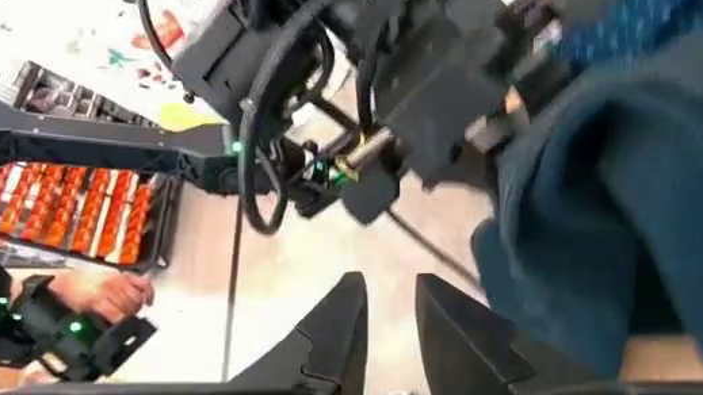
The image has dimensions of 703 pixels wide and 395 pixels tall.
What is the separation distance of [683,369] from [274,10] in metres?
0.294

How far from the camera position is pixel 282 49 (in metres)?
0.238

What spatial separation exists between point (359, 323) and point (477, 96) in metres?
0.148

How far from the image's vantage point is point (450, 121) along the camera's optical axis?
0.209 metres

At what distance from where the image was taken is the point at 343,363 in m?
0.062

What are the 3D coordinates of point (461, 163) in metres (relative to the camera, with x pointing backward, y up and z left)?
(-0.249, 0.019, -0.062)

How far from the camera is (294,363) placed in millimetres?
61

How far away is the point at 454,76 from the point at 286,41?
0.095m

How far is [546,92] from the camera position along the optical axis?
240mm

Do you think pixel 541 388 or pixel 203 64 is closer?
pixel 541 388

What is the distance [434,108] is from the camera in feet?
0.677

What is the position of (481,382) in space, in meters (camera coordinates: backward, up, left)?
(-0.067, -0.029, -0.020)

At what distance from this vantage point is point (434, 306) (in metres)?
0.089

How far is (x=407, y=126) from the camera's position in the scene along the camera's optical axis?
0.216 m

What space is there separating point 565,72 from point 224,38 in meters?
0.187

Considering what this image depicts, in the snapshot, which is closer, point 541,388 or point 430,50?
point 541,388

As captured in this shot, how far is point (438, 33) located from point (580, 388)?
0.193 meters

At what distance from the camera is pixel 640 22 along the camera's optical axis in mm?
327

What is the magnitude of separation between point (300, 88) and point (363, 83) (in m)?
0.039

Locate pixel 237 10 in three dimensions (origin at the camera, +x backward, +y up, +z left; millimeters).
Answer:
(-244, 102, 62)
